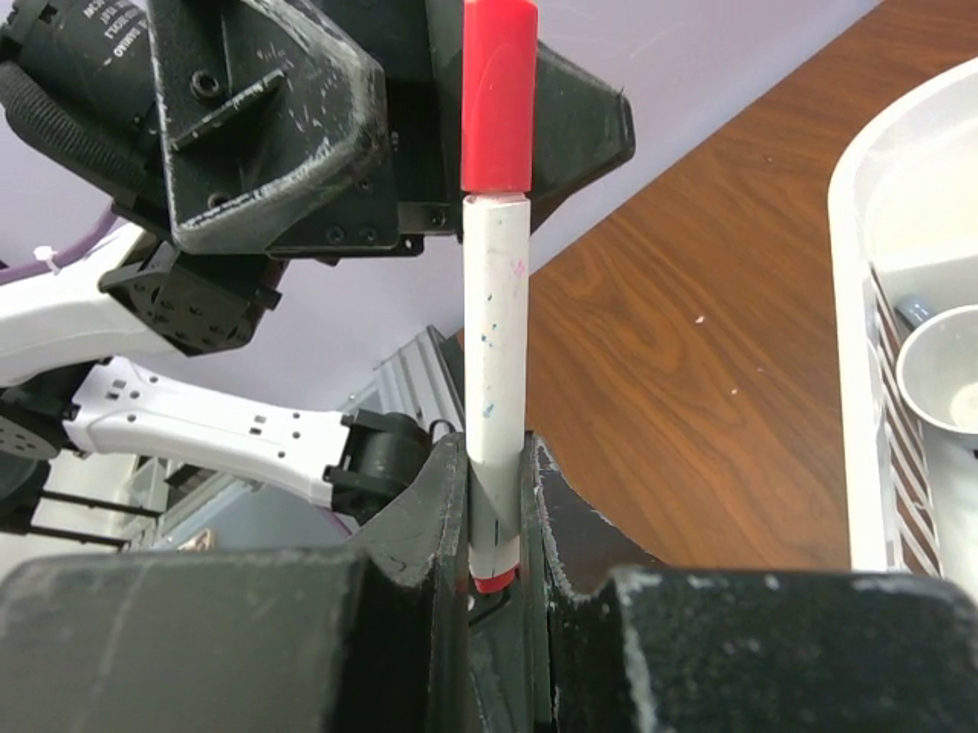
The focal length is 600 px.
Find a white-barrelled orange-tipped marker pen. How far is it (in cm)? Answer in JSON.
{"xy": [500, 26], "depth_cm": 9.3}
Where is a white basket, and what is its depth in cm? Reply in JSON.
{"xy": [905, 179], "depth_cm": 34.7}
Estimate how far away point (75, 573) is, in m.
0.03
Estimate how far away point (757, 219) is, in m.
0.57
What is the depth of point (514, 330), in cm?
11.5
